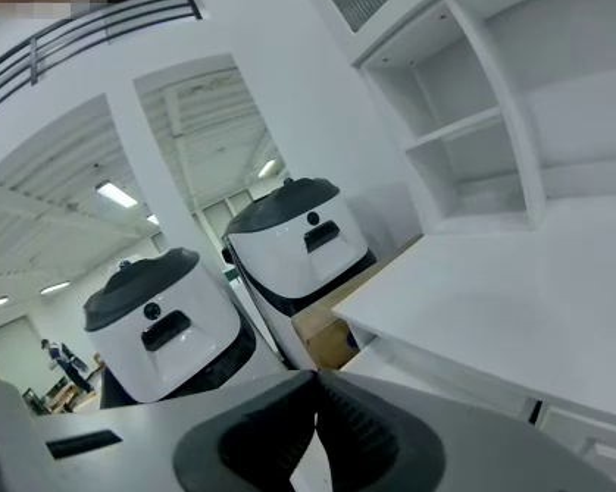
Order the surface at (x=277, y=112) and the surface at (x=430, y=87) by distance to the camera: which is closest? Use a full sentence. -> Of the surface at (x=277, y=112) and the surface at (x=430, y=87), the lower depth value goes to the surface at (x=430, y=87).
Please tell me the depth of the surface at (x=431, y=91) as seen from the camera. Use a full sentence. -> The surface at (x=431, y=91) is at a depth of 23.1 inches.
What is the true 3D distance from the surface at (x=431, y=91) to the surface at (x=250, y=282)? Use a full sentence. -> The distance from the surface at (x=431, y=91) to the surface at (x=250, y=282) is 39.8 inches.
Along the viewing direction, how far away is the surface at (x=250, y=282)? Use a full sentence. -> From where the picture was taken, the surface at (x=250, y=282) is about 38.4 inches away.
how far away is the surface at (x=177, y=303) from the camera in this shot
Use a full sentence. -> The distance between the camera and the surface at (x=177, y=303) comes out to 26.3 inches.
What distance separates the surface at (x=493, y=248) from the camera? Use a full sentence. -> The surface at (x=493, y=248) is at a depth of 14.8 inches.
From this vantage point, how far off is the surface at (x=285, y=329)? Use a full sentence. -> The range from the camera to the surface at (x=285, y=329) is 36.4 inches.
What is the direct line distance between the surface at (x=177, y=303) and the surface at (x=285, y=329)? Use a full sentence. -> The real-world distance between the surface at (x=177, y=303) and the surface at (x=285, y=329) is approximately 18.1 inches.
